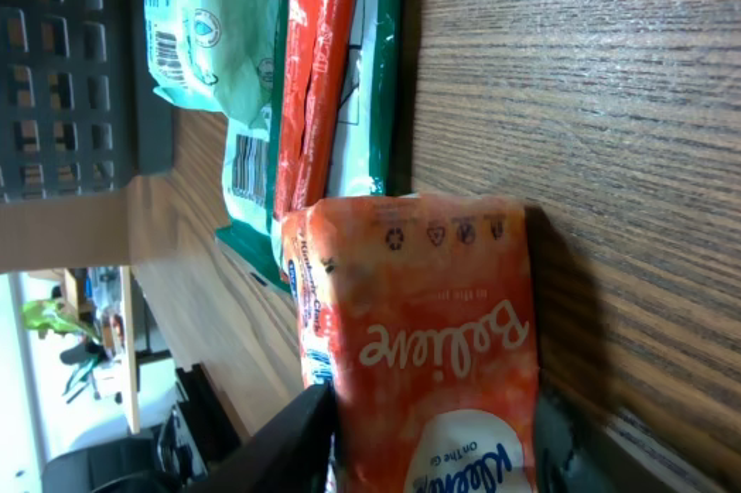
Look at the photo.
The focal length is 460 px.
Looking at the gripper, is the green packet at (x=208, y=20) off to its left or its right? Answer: Left.
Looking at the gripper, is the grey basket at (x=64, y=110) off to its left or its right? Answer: Left.
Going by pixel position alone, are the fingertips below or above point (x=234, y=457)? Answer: Above.
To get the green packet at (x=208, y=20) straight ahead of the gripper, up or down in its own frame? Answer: Up.
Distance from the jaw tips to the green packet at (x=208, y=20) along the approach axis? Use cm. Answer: 11.3 centimetres.
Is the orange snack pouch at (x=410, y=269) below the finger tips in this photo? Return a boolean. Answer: False.
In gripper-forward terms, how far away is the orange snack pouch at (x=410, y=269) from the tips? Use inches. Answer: 0.3 inches.
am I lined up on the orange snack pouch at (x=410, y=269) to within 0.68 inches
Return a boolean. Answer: False
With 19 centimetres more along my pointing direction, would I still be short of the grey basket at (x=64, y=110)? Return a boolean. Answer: True
